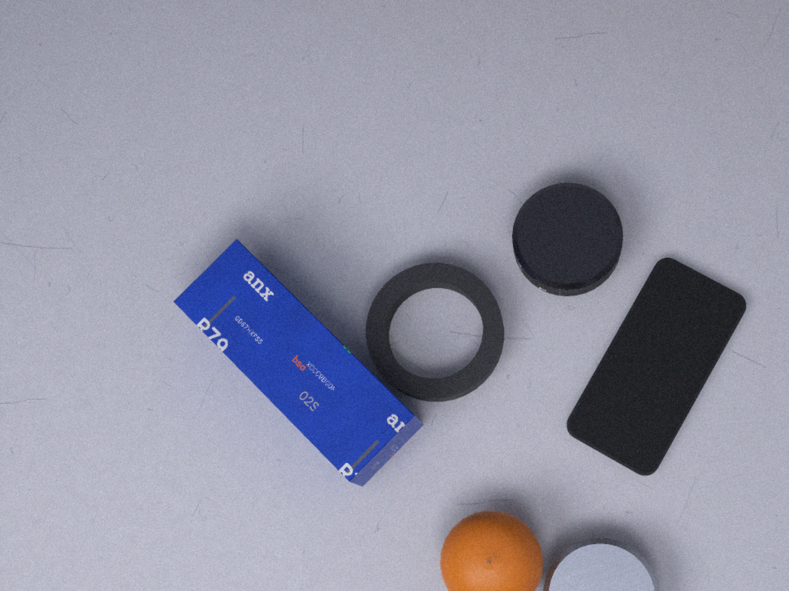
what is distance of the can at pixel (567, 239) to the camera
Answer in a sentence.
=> The depth at the can at pixel (567, 239) is 1044mm.
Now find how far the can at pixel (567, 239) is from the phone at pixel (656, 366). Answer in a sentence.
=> The 3D distance between the phone at pixel (656, 366) and the can at pixel (567, 239) comes to 119mm.
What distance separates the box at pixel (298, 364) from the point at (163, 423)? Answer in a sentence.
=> The straight-line distance between the box at pixel (298, 364) and the point at (163, 423) is 146mm.
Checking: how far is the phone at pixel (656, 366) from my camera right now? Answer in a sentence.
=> The phone at pixel (656, 366) is at a depth of 1044mm.
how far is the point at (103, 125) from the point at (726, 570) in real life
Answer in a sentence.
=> A straight line from the point at (726, 570) to the point at (103, 125) would be 618mm long.
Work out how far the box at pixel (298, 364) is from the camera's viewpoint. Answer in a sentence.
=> Looking through the camera, the box at pixel (298, 364) is about 1015mm away.
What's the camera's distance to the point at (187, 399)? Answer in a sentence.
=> The point at (187, 399) is at a depth of 1092mm.
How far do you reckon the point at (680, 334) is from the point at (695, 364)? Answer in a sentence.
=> Taking depth into account, the point at (680, 334) and the point at (695, 364) are 26mm apart.
